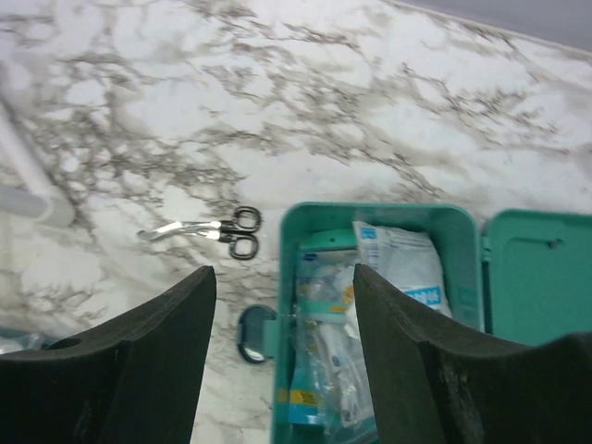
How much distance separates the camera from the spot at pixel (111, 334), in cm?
7.9

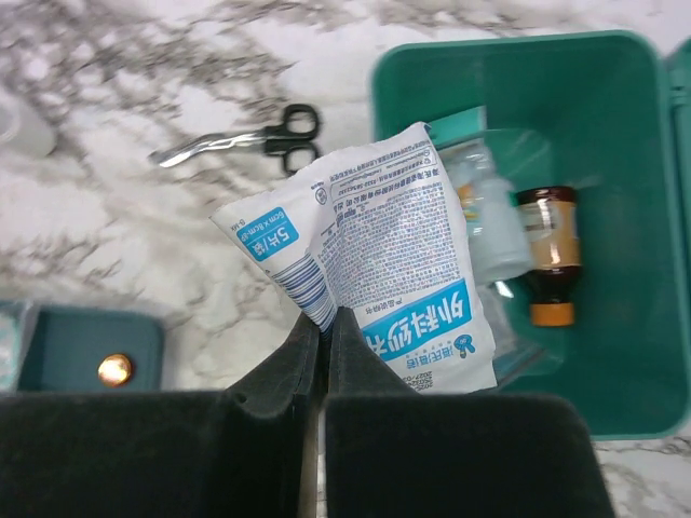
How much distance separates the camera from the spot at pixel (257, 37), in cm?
36.3

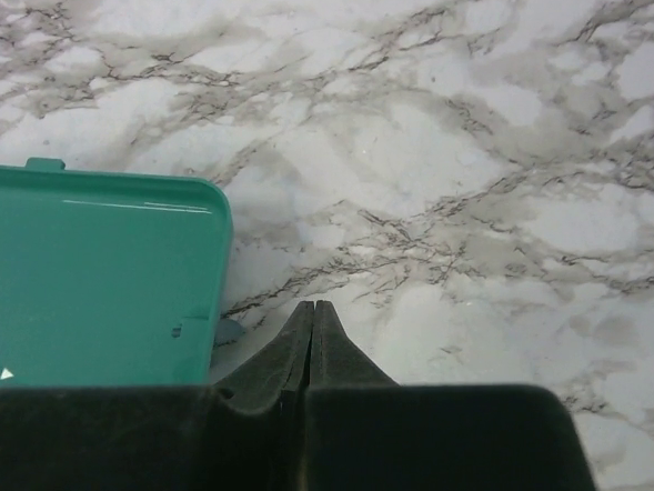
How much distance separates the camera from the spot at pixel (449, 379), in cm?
29.5

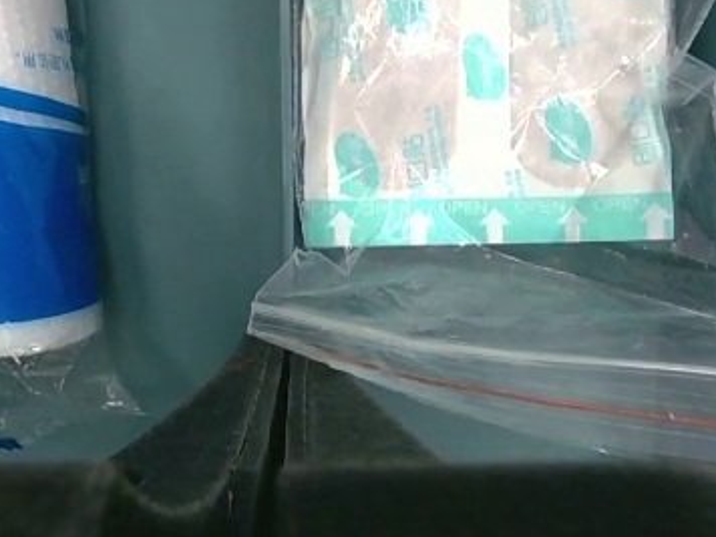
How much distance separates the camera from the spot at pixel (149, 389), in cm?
14.8

